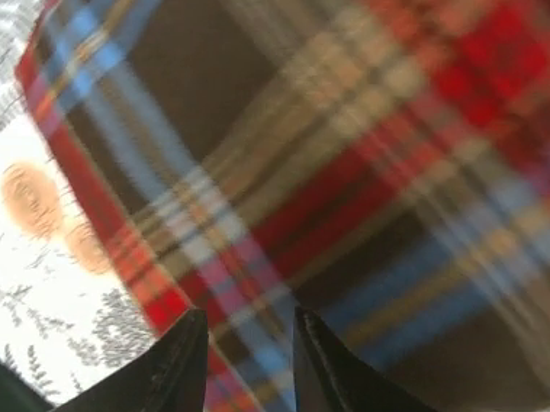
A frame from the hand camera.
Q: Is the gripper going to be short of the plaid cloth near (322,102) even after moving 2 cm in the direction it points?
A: Yes
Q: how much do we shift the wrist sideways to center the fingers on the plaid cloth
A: Right: 1.9 cm
